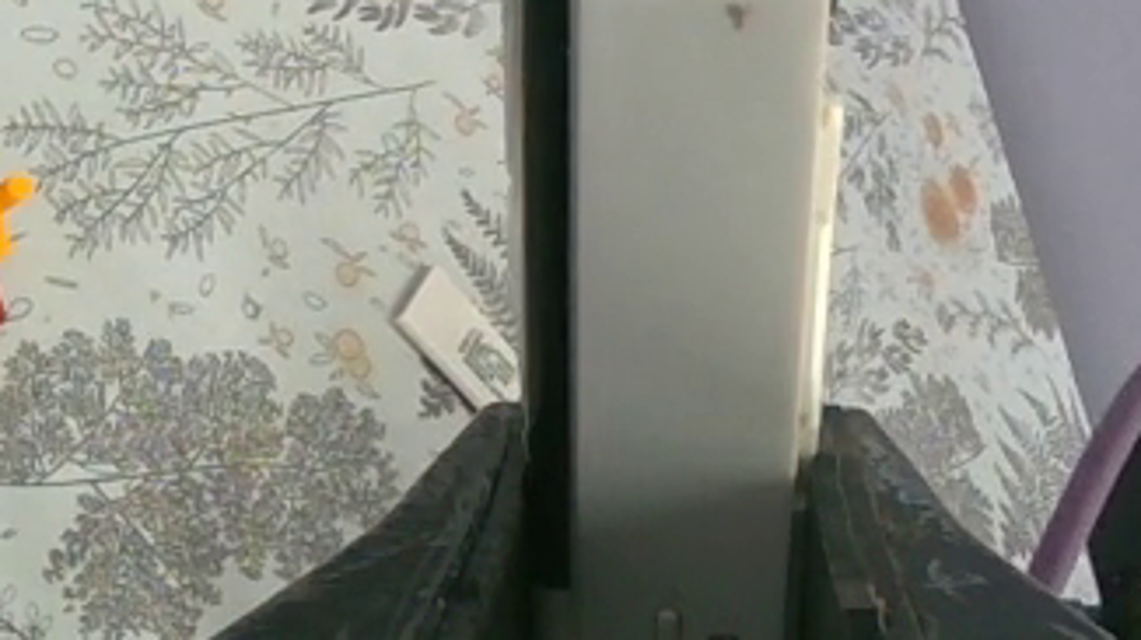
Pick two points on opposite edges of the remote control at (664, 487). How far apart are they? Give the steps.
Physical size ≈ 2.1 cm
Endpoints: (530, 487), (796, 487)
Size in the image = 796 − 530 = 266 px
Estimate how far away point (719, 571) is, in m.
0.120
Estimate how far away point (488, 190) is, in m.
0.551
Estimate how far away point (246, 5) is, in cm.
48.5
